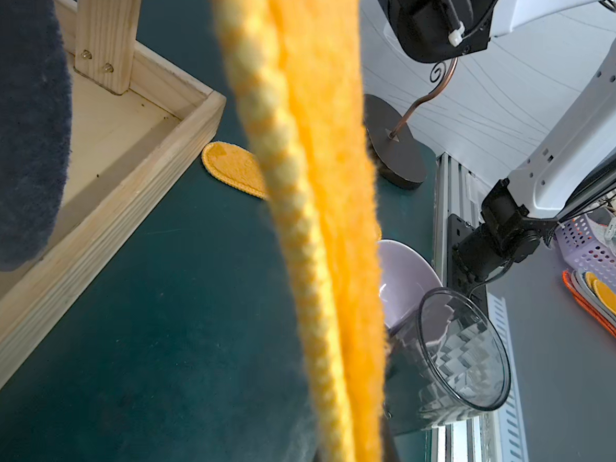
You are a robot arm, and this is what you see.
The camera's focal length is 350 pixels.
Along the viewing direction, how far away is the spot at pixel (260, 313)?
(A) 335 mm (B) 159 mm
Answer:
A
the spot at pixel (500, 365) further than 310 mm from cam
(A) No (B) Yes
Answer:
A
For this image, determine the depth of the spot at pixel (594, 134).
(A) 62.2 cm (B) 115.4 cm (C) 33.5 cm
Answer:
C
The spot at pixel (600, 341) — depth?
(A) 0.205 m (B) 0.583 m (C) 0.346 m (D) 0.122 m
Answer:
B
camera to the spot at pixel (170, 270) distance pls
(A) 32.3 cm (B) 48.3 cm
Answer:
A
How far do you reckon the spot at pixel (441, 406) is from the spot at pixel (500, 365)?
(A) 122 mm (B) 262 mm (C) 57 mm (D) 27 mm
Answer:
C
